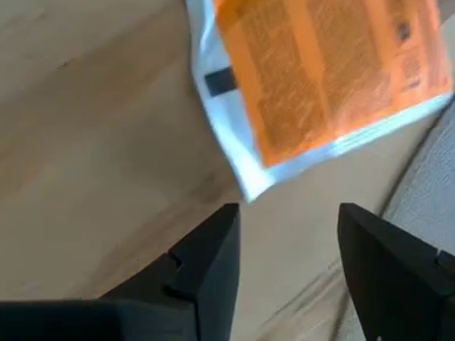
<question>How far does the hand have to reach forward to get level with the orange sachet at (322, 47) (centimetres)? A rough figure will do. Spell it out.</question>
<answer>Two centimetres</answer>
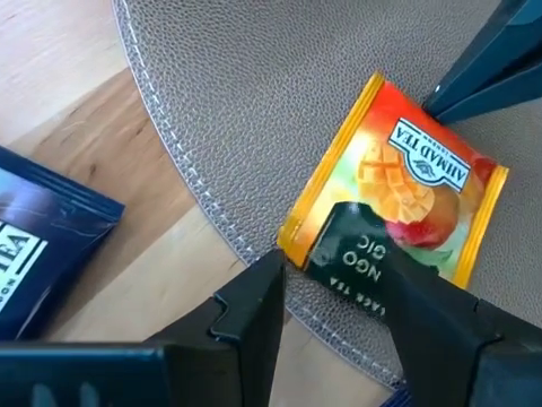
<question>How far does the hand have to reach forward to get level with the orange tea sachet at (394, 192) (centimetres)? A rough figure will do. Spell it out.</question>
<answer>Two centimetres</answer>
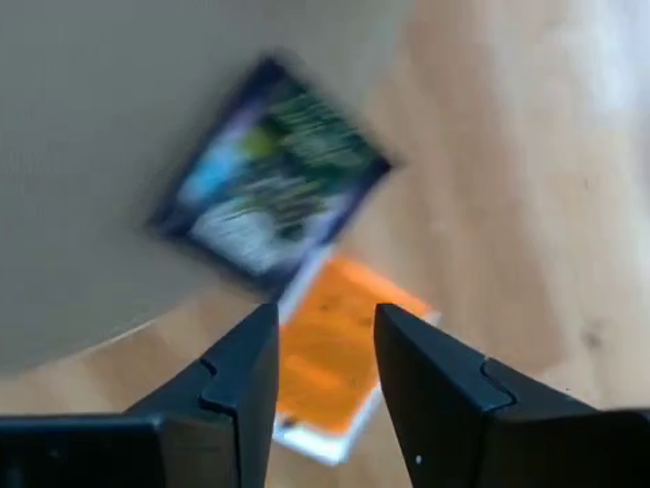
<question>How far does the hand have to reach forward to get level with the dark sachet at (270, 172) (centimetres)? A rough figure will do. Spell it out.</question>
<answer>Six centimetres</answer>
